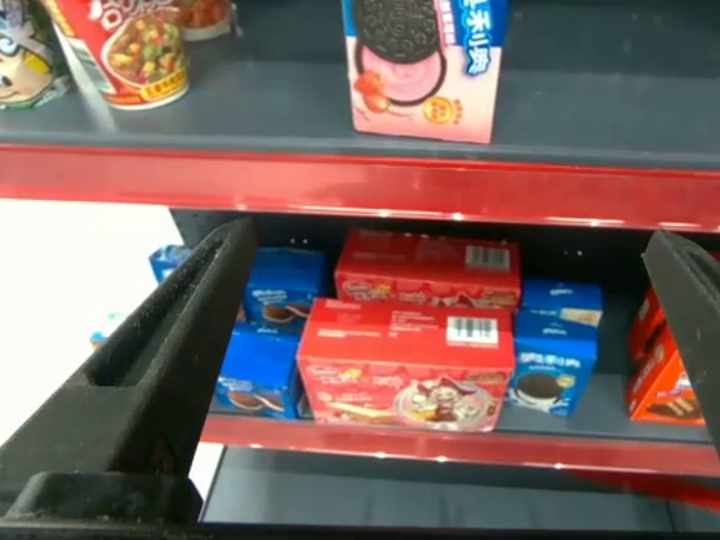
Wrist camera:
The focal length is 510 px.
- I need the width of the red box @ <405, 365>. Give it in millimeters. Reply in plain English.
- The red box @ <405, 365> is approximately 151 millimeters in width.
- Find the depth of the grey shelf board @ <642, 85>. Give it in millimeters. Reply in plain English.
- The grey shelf board @ <642, 85> lies at roughly 410 millimeters from the camera.
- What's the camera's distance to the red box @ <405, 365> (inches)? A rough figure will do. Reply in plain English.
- The camera sees the red box @ <405, 365> at a depth of 22 inches.
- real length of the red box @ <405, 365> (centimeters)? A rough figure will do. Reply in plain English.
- The object referred to as the red box @ <405, 365> is roughly 24 centimeters long.
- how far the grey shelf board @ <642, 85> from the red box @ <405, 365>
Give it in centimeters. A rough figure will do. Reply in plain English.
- The grey shelf board @ <642, 85> and the red box @ <405, 365> are 35 centimeters apart.
